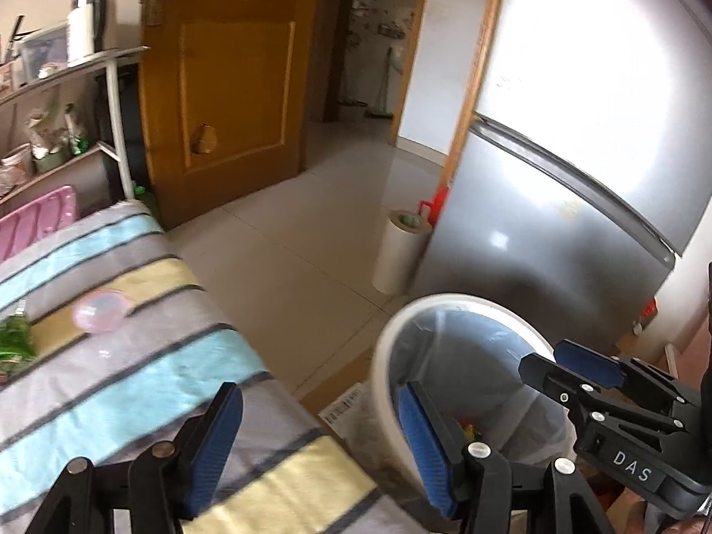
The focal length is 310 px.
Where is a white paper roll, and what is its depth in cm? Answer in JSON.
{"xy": [398, 251], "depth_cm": 87.5}
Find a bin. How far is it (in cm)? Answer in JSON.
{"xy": [388, 343], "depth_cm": 27.4}
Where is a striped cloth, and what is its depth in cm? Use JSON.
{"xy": [69, 415], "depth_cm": 15.0}
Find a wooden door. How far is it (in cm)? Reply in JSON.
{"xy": [222, 83], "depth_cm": 89.4}
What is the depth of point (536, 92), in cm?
33.0
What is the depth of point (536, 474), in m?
0.06
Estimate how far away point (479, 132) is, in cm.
44.9
